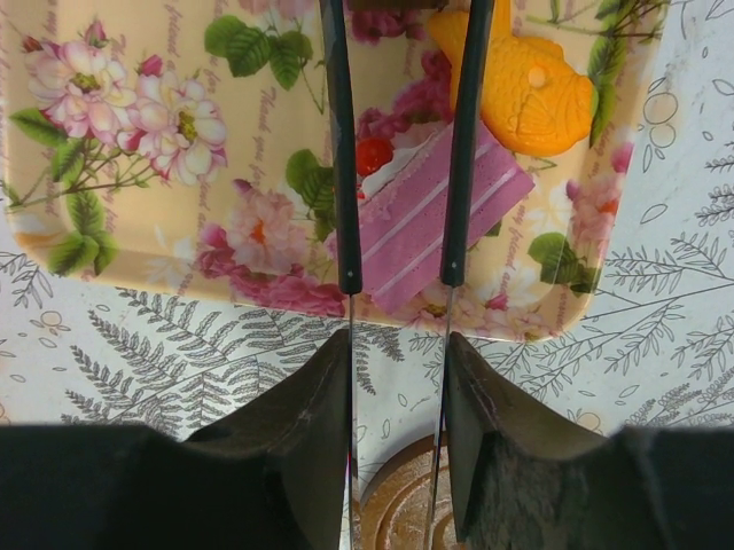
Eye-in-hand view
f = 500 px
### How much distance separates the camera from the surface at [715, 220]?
~7.2 inches

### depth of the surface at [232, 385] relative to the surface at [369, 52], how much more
~1.5 inches

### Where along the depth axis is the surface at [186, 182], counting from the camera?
~7.4 inches

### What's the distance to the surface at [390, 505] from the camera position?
~8.3 inches

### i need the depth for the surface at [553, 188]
~7.2 inches

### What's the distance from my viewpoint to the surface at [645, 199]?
~7.2 inches

